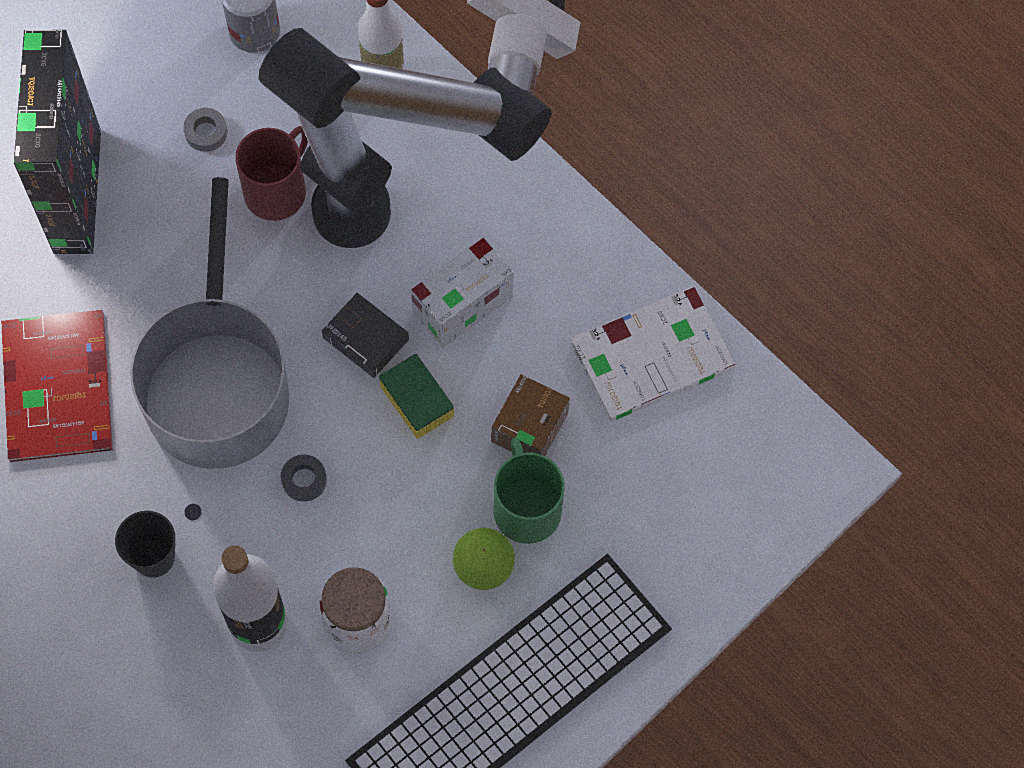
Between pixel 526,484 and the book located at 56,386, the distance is 65cm.
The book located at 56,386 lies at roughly 295cm from the camera.
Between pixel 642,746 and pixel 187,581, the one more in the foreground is pixel 187,581.
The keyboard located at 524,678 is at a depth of 281cm.
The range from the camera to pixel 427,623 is 285cm.
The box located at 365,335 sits 296cm from the camera.
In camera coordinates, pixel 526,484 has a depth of 292cm.
